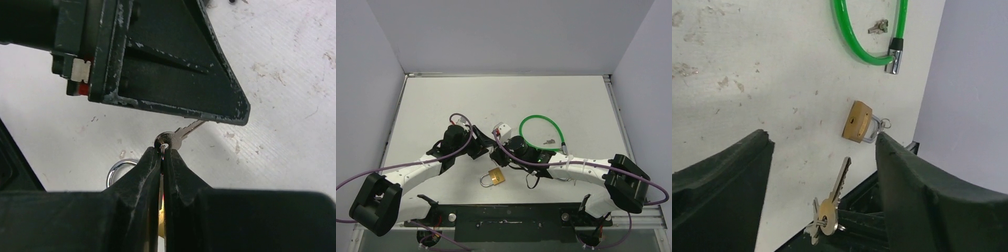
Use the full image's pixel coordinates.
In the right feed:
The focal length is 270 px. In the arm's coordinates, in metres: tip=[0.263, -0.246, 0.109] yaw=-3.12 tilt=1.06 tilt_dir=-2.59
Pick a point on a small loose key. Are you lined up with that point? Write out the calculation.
Small loose key: at (878, 27)
Going straight down, the gripper lands at: (711, 95)
Gap right in the image ~ 0.263 m
Gap up in the image ~ 0.016 m
Image right, in the arm's axes = (cos(yaw), sin(yaw)) = (cos(-3.12), sin(-3.12)) = (-1.000, -0.022)
Image up, in the arm's axes = (-sin(yaw), cos(yaw)) = (0.022, -1.000)
Move = gap right * image right + gap up * image up = 0.263 * (-1.000, -0.022) + 0.016 * (0.022, -1.000) = (-0.263, -0.022) m
Target = tip + move = (0.263, -0.246) + (-0.263, -0.022) = (0.000, -0.268) m
Distance to move = sqrt((-0.263)**2 + (-0.022)**2) = 0.264 m
Lined up (within 0.02 m)? 0.264 >= 0.02, so no
